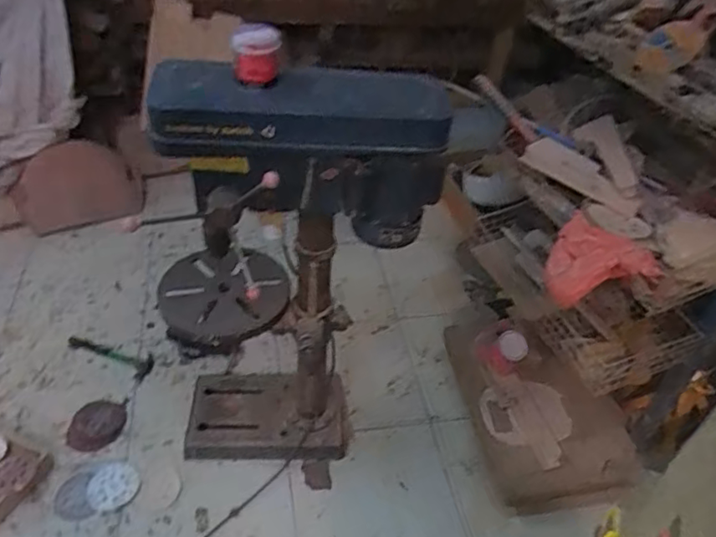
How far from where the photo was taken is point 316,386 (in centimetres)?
154.1

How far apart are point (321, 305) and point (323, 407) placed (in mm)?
382

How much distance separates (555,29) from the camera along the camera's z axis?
1.025 m

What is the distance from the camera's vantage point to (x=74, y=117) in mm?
2139

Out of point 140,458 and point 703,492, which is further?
point 140,458

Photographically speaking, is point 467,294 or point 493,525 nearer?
point 493,525

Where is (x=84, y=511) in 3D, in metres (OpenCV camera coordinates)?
(-0.628, 0.557, 1.351)

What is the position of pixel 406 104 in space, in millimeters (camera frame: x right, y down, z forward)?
(77, -262, 945)

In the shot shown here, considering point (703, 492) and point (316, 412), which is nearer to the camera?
point (703, 492)

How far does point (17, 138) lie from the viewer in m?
2.042

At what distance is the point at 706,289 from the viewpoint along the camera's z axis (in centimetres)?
102.1

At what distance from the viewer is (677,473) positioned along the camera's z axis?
0.485m

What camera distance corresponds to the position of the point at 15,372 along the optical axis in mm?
1631

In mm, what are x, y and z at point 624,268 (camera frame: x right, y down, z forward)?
(452, 1, 1000)

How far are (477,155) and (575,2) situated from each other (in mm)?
1156

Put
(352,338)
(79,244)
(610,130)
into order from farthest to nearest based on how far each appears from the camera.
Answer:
1. (79,244)
2. (352,338)
3. (610,130)

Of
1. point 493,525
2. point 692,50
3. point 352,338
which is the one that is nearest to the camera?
point 692,50

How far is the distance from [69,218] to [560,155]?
1.642 metres

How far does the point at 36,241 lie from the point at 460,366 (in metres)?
1.531

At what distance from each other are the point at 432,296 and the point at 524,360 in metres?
0.483

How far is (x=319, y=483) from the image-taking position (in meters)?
1.448

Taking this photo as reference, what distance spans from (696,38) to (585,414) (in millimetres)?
864

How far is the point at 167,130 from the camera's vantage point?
3.056 feet
